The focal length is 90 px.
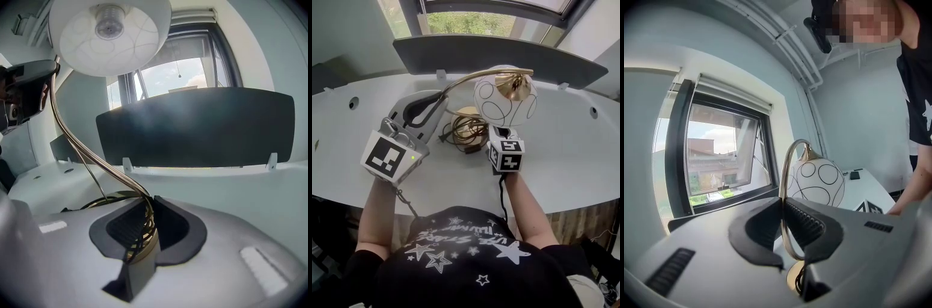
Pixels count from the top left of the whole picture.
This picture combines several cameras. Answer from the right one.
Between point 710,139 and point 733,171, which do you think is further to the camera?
point 733,171

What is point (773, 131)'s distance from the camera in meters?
0.899

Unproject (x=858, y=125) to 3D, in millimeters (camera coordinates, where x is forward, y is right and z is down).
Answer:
(1396, 1590, -573)

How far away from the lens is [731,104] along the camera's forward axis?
648 mm

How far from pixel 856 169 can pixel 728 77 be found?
2204 mm

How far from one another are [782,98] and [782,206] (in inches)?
36.96

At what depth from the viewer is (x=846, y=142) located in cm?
156.3

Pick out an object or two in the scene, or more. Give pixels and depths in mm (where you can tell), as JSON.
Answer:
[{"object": "stem", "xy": [783, 208], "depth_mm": 97}, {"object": "shade", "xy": [816, 182]}]

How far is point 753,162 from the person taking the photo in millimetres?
1035

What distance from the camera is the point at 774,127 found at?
888mm

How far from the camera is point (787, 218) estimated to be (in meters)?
0.092

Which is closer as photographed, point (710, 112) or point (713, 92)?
point (713, 92)

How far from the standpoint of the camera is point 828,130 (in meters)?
1.769

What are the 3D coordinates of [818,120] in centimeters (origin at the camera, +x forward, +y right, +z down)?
(167.9, 81.8, -67.9)

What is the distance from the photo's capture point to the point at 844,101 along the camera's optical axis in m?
1.508

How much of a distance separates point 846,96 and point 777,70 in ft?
5.255

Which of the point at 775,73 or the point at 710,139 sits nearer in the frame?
the point at 710,139

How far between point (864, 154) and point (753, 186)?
203.0 centimetres
